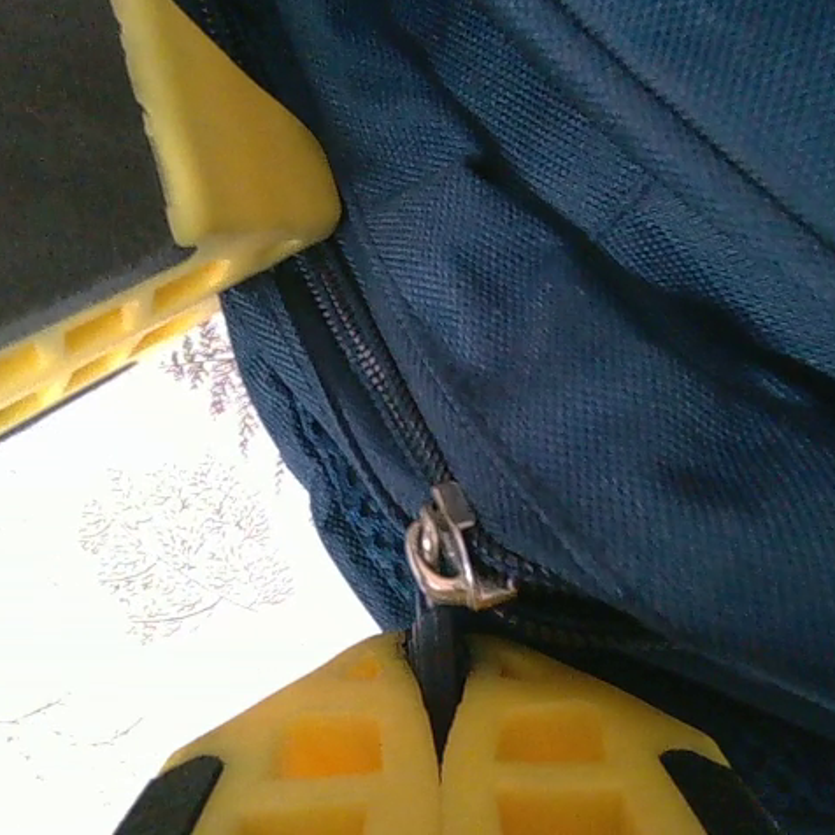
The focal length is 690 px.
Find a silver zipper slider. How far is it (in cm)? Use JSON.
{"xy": [448, 579], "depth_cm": 9.3}
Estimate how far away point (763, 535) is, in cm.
8.2
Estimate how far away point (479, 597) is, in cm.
9.3
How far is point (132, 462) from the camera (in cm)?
19.4
